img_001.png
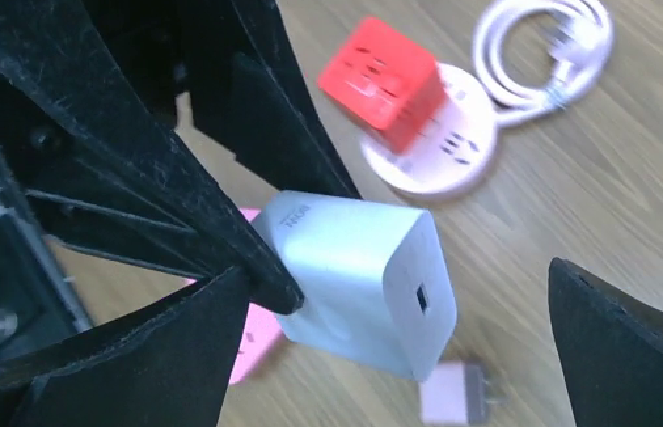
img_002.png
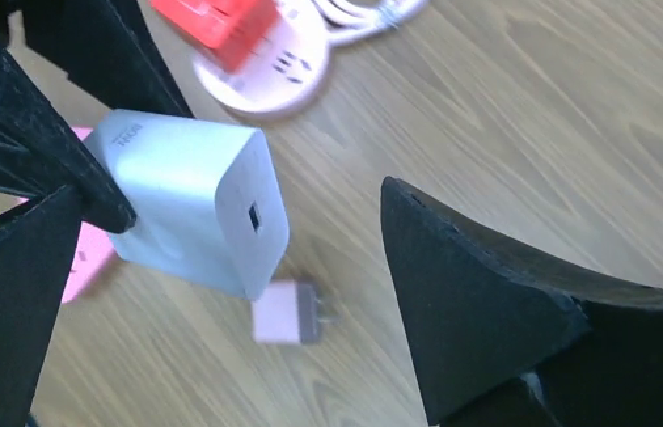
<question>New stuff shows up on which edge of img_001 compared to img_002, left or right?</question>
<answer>left</answer>
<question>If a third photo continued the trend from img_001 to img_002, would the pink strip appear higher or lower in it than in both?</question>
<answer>higher</answer>
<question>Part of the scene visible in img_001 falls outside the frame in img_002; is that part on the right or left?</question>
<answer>left</answer>
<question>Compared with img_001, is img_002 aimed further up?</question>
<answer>no</answer>
